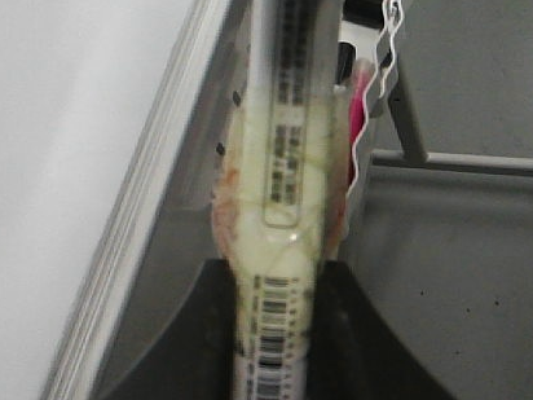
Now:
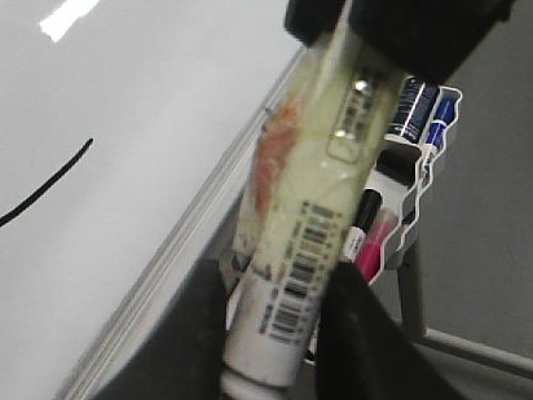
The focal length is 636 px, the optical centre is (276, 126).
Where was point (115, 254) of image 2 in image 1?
[84, 183]
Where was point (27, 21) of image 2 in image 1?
out of view
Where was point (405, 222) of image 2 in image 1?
[383, 65]
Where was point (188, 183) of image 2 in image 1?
[142, 90]
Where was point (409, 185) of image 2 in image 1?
[380, 28]
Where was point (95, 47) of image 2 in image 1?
out of view
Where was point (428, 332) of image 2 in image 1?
[430, 156]
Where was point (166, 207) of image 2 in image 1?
[125, 122]
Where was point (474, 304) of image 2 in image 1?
[469, 120]
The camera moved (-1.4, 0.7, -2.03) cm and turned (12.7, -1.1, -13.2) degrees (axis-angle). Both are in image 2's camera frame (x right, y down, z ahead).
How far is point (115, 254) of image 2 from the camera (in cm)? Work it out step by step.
Same point in image 1: (84, 183)
Lens distortion: small
With the camera's turn undone = (84, 183) rotated by (-12.7, 1.1, 13.2) degrees = (66, 282)
Disparity in x = 66 − 115 = -49 px
Pixels from centre = 66 − 276 = -210 px
Depth = (focal length × move right − pixels from centre × move ahead) ÷ disparity = (636 × (-1.4) − (-210) × (-2.03)) ÷ (-49) = (-890.4 − 426.3) ÷ (-49) = -1316.7 ÷ (-49) = 26.9 cm
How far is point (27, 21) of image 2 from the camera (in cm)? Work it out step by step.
Same point in image 1: out of view, so can't triangulate
Depth ≈ 26.6 cm
